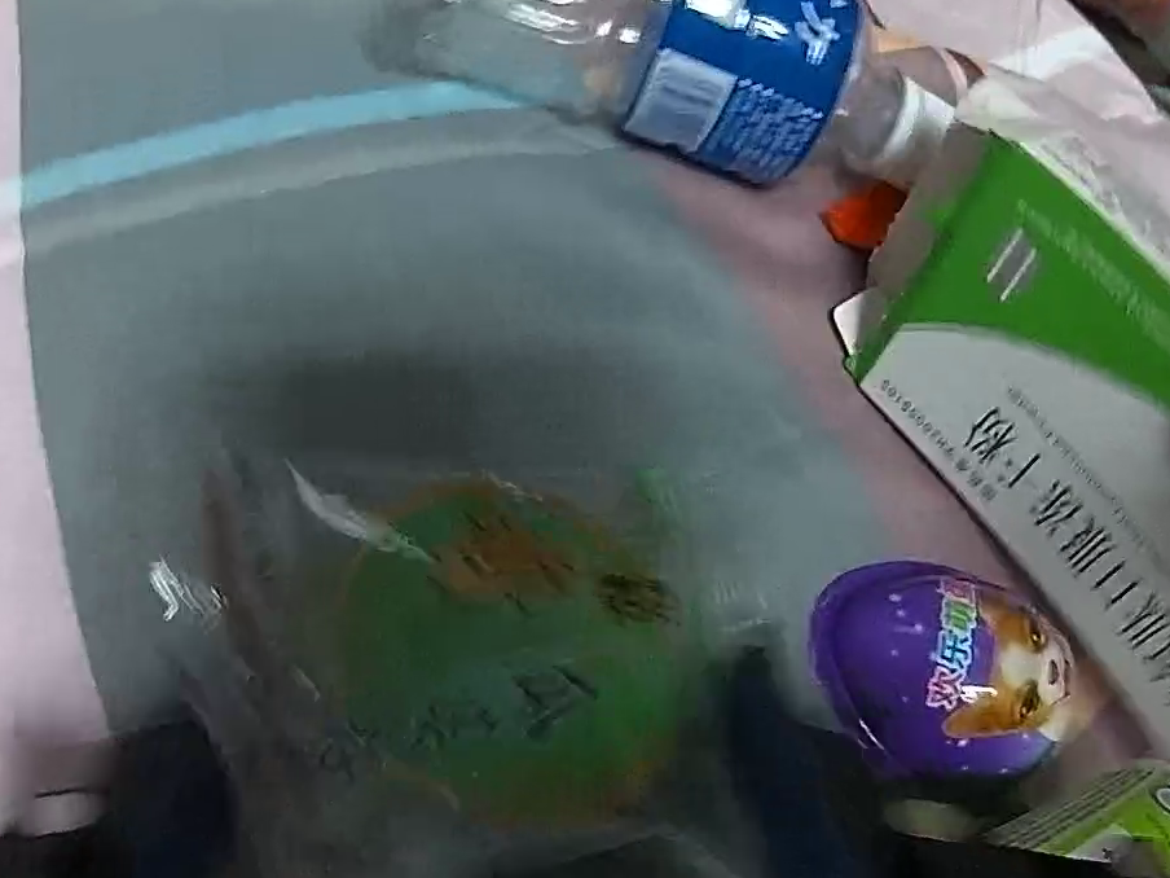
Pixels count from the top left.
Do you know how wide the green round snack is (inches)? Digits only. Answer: 2
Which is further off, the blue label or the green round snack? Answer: blue label
